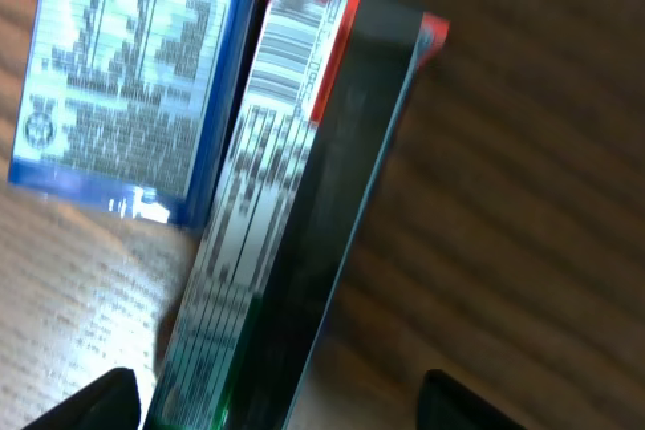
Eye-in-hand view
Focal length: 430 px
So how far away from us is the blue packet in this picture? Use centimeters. 8
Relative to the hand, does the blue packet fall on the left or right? left
